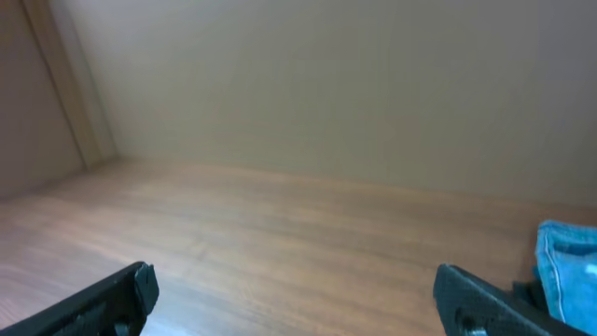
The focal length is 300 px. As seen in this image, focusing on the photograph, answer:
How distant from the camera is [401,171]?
2.043ft

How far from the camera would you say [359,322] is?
1.175 ft

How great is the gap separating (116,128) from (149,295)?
3.413 feet

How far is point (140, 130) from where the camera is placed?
923 millimetres

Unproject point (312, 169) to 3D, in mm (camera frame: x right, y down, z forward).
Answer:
(41, 6, 715)

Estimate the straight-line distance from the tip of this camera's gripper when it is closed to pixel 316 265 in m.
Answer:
0.375

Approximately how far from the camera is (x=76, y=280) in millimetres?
468

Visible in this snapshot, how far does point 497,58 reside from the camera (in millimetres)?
473

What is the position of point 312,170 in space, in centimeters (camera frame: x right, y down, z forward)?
(4.1, 0.8, 71.7)

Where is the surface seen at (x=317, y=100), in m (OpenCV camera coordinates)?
(0.046, -0.139, 0.633)

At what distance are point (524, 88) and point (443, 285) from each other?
52.4 centimetres

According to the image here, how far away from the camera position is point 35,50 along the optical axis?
79.6 centimetres

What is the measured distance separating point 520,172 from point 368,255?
318 millimetres

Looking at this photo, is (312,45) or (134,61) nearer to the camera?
(312,45)

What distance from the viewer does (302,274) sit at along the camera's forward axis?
43.8 centimetres

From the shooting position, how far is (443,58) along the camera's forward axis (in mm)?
505

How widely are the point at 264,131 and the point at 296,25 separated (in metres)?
0.247

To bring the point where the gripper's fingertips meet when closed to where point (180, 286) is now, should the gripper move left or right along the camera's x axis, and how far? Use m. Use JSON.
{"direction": "left", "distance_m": 0.167}

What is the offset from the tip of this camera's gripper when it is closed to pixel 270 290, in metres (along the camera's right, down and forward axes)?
(-0.035, 0.135, 0.321)

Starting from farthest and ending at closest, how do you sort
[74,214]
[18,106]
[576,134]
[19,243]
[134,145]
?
1. [134,145]
2. [18,106]
3. [74,214]
4. [19,243]
5. [576,134]

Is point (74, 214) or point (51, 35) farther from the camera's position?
point (51, 35)

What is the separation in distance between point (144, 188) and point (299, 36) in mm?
521

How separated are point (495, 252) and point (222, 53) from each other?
64.5cm

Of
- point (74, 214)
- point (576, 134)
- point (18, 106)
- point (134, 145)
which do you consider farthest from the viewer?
point (134, 145)

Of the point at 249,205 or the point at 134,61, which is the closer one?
the point at 249,205

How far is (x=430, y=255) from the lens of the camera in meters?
0.450

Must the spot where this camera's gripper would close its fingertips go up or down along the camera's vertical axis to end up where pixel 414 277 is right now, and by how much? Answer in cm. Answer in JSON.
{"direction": "down", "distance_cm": 11.7}
